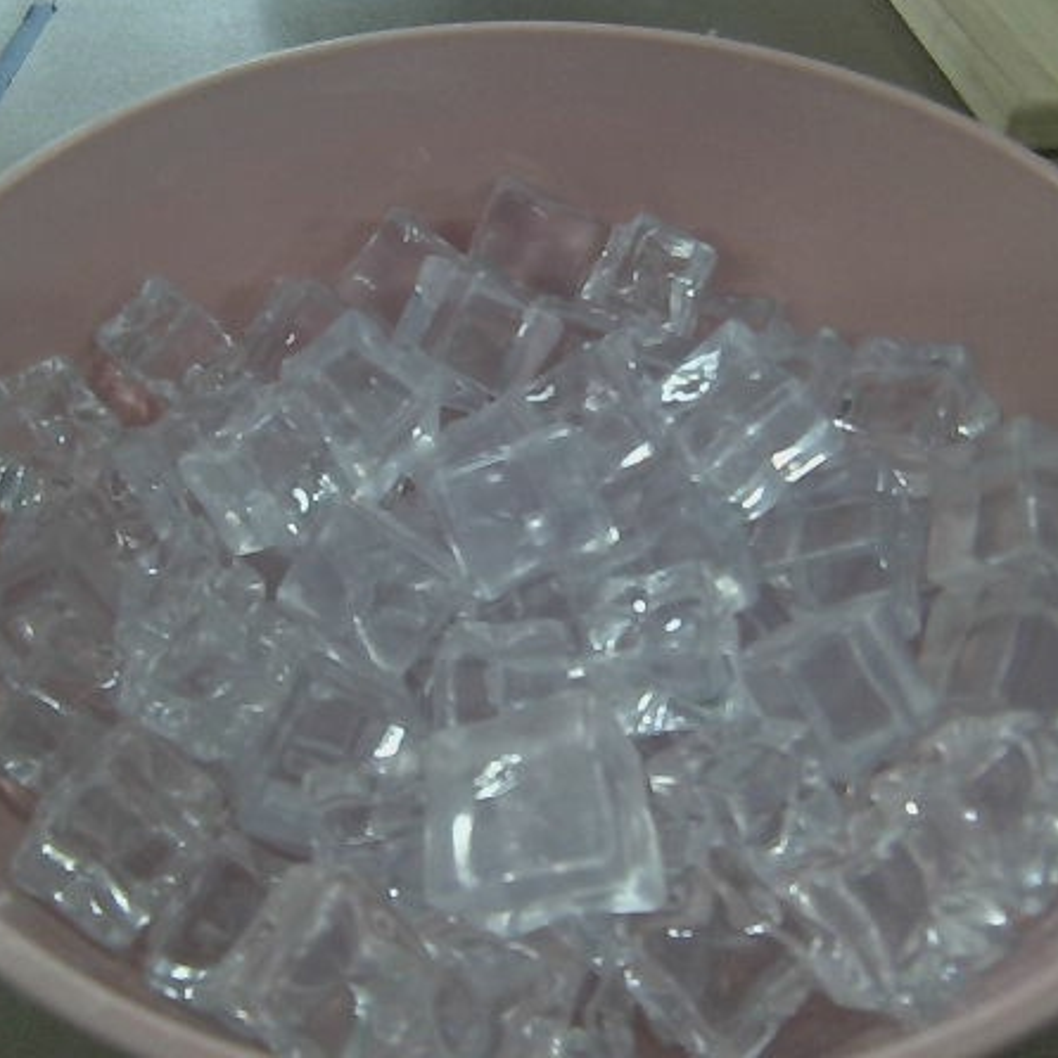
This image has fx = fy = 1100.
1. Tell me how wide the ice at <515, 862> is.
2.9 centimetres or so.
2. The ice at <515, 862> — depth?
13.9 centimetres, roughly.
